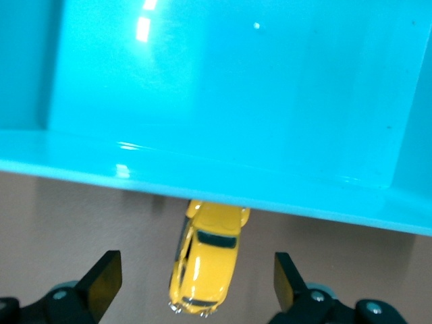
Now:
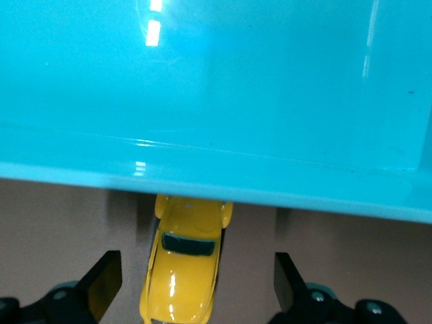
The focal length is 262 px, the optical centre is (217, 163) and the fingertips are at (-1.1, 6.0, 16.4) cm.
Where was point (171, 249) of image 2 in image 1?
[203, 242]
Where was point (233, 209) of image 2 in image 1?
[250, 213]
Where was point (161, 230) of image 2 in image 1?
[195, 227]
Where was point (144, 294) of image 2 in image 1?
[175, 277]
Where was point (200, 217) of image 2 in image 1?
[226, 218]
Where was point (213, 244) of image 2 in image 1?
[235, 240]
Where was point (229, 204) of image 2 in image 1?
[248, 208]
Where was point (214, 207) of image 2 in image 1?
[236, 211]
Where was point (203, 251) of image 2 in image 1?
[227, 245]
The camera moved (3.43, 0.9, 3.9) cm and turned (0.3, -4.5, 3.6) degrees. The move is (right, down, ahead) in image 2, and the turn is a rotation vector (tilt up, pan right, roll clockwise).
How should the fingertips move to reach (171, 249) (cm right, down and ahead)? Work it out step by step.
Same point in image 1: (203, 242)
Lens distortion: small
Corrected for the turn = (203, 242) rotated by (-0.3, 4.5, -3.6) degrees = (229, 244)
Disparity in x = 229 - 171 = 58 px
Pixels from centre = 229 - 217 = 12 px
Depth = (focal length * move right - pixels from centre * move ahead) / disparity = (262 * 3.43 - 12 * 3.9) / 58 = (898.66 - 46.8) / 58 = 851.86 / 58 = 14.7 cm
Right of the camera = (x - centre x) * depth / focal length = (171 - 217) * 14.7 / 262 = -2.6 cm
Down from the camera = (y - centre y) * depth / focal length = (249 - 163) * 14.7 / 262 = 4.8 cm
From the fingertips = (right, down, depth) - fingertips = (-2.6, 4.8, 14.7) - (-1.1, 6.0, 16.4) = (-1.5, -1.2, -1.7) cm
Would the fingertips close on that exact spot? maybe
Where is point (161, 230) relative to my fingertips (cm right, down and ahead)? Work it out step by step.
Same point in image 1: (195, 227)
Lens distortion: small
Corrected for the turn = (195, 227) rotated by (-0.3, 4.5, -3.6) degrees = (220, 229)
Disparity in x = 220 - 161 = 59 px
Pixels from centre = 220 - 217 = 3 px
Depth = (focal length * move right - pixels from centre * move ahead) / disparity = (262 * 3.43 - 3 * 3.9) / 59 = (898.66 - 11.7) / 59 = 886.96 / 59 = 15.0 cm
Right of the camera = (x - centre x) * depth / focal length = (161 - 217) * 15.0 / 262 = -3.2 cm
Down from the camera = (y - centre y) * depth / focal length = (230 - 163) * 15.0 / 262 = 3.8 cm
From the fingertips = (right, down, depth) - fingertips = (-3.2, 3.8, 15.0) - (-1.1, 6.0, 16.4) = (-2.1, -2.2, -1.4) cm
Would the fingertips close on that exact spot? no
